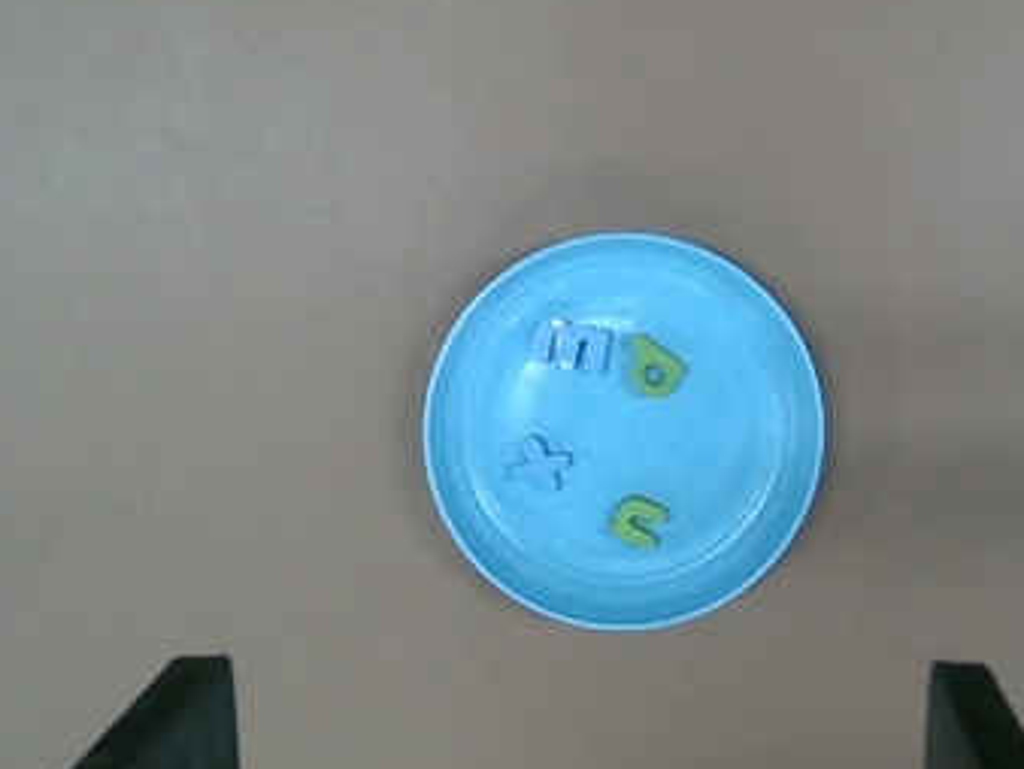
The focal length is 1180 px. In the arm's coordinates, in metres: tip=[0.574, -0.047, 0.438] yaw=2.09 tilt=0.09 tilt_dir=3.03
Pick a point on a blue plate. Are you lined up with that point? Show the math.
Blue plate: pixel (622, 410)
Going straight down, the gripper lands at: (590, 396)
Error right in the picture: about 0.017 m
Error up in the picture: about -0.007 m
Picture right, in the arm's axes = (cos(yaw), sin(yaw)) = (cos(2.09), sin(2.09)) = (-0.496, 0.868)
Picture up, in the arm's axes = (-sin(yaw), cos(yaw)) = (-0.868, -0.496)
Move = error right * picture right + error up * picture up = 0.017 * (-0.496, 0.868) + (-0.007) * (-0.868, -0.496) = (-0.002, 0.018) m
New position = tip + move = (0.574, -0.047) + (-0.002, 0.018) = (0.572, -0.029) m
Distance to move = sqrt((-0.002)^2 + 0.018^2) = 0.018 m
Lined up (within 0.02 m)? 0.018 < 0.02, so yes
